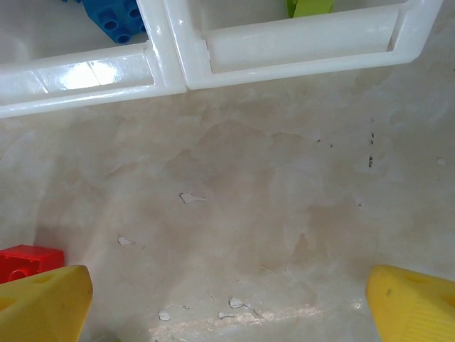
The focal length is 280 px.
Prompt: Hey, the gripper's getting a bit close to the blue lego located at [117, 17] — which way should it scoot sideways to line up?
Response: Left

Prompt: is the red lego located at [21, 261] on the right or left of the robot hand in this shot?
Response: Left

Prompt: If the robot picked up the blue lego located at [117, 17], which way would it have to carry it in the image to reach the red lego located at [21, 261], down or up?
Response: Down

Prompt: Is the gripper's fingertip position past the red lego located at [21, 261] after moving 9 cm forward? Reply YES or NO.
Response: YES

